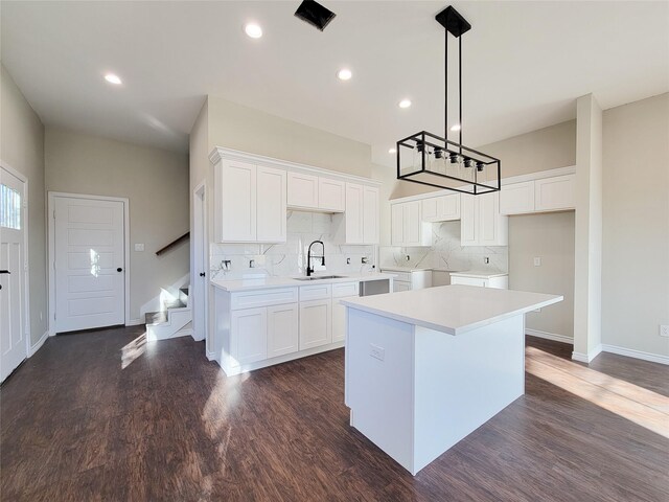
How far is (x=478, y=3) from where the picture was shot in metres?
2.12

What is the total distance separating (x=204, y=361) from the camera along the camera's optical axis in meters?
3.41

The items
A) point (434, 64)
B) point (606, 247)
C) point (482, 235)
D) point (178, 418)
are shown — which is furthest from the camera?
point (482, 235)

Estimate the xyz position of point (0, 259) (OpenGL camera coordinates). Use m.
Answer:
(-3.09, -0.08, -2.76)

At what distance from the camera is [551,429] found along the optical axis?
214cm

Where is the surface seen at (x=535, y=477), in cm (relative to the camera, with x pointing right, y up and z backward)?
(115, -129, -170)

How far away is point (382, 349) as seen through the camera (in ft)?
6.11

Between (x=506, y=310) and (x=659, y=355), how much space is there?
2.99 m

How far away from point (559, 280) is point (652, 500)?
9.99 ft

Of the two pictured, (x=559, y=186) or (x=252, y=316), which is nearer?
(x=252, y=316)

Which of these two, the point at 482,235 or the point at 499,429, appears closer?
the point at 499,429

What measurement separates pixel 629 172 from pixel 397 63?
303cm

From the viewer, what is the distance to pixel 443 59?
8.93ft

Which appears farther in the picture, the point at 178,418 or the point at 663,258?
the point at 663,258

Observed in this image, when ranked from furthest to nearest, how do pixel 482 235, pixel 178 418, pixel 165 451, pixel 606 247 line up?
1. pixel 482 235
2. pixel 606 247
3. pixel 178 418
4. pixel 165 451

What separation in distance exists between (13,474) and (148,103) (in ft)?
11.6

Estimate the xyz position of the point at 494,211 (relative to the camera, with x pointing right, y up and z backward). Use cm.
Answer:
(240, 59, -445)

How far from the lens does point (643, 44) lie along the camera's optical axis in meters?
2.54

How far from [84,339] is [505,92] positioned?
622 centimetres

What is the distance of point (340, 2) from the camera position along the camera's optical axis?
212cm

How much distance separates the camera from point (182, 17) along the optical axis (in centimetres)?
224

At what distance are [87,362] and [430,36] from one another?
4.75 metres

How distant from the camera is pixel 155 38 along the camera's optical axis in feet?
8.04
